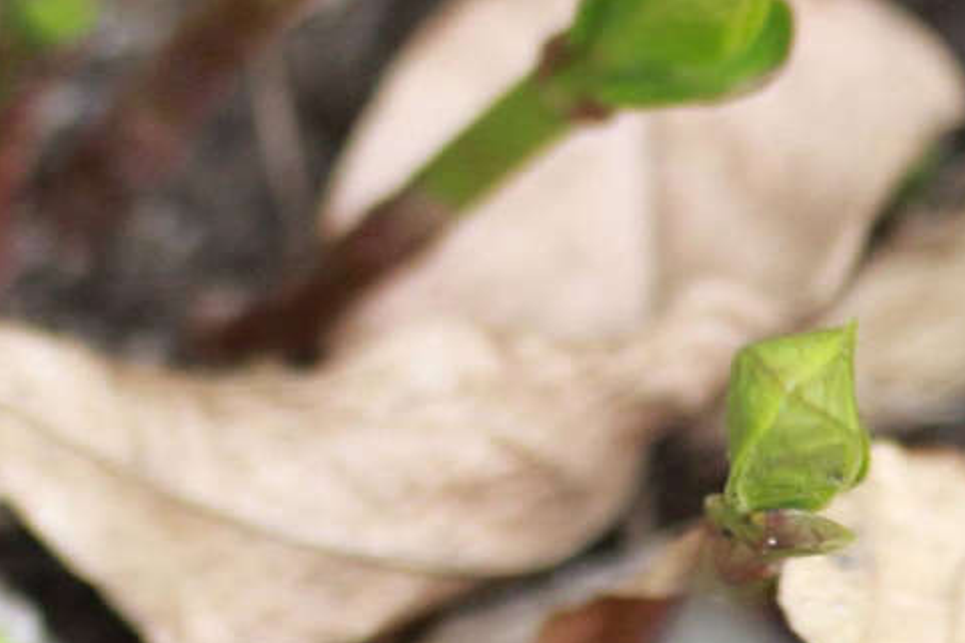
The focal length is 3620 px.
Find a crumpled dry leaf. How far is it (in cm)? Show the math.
Location: (449, 341)
Opposite edges: (55, 543), (953, 69)
Apparent size = √((953 − 55)² + (543 − 69)²) = 1015 px
Real size ≈ 6.4 cm
Depth = focal length × real size / apparent size = 3620 × 6.4 / 1015 = 22.8 cm
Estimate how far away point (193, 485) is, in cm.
22.2
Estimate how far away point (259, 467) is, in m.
0.22
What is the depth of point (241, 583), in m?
0.22
